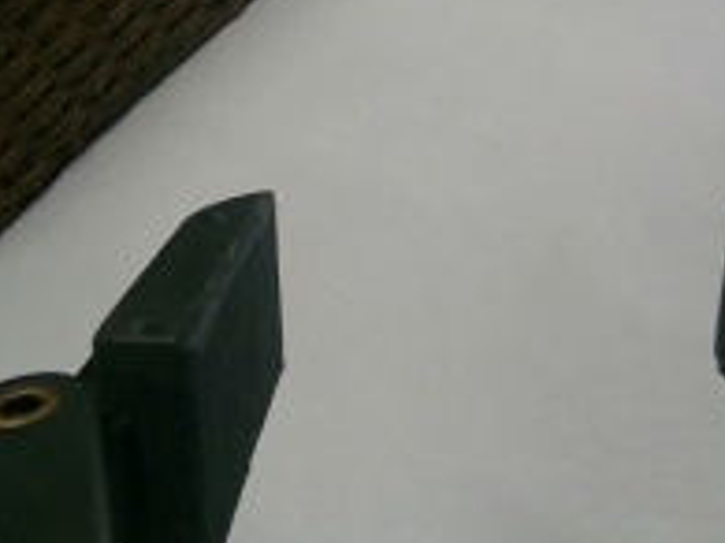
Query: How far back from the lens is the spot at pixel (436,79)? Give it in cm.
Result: 30.4 cm.
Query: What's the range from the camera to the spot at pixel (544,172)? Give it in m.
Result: 0.255 m.
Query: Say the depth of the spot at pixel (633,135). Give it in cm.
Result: 24.6 cm.
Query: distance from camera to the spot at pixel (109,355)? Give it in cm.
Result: 7.3 cm.
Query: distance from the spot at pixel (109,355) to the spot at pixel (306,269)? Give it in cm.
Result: 20.6 cm.
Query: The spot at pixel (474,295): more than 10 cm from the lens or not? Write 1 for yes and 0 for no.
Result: 1
